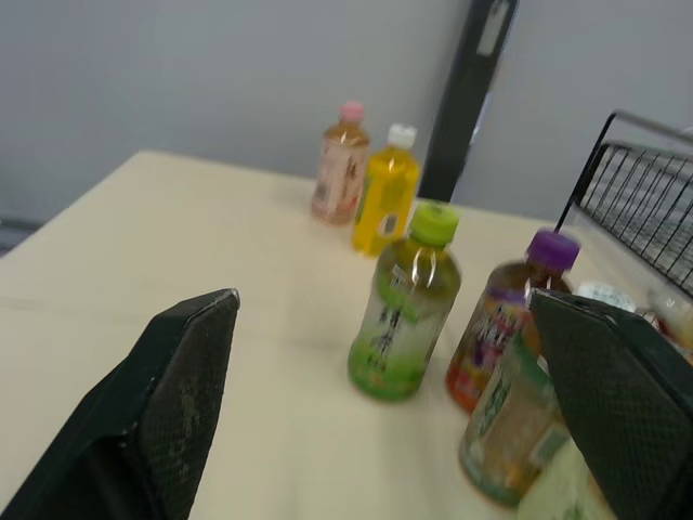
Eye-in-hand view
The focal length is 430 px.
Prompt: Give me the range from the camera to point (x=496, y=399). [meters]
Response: 0.258 m.

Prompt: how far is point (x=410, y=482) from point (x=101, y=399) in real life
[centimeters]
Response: 26.3 cm.

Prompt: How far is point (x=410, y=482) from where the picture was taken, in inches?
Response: 11.0 in.

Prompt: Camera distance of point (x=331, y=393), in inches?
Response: 13.0 in.

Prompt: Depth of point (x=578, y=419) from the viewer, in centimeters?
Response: 8.1 cm.

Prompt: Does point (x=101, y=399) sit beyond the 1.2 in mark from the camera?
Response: Yes.

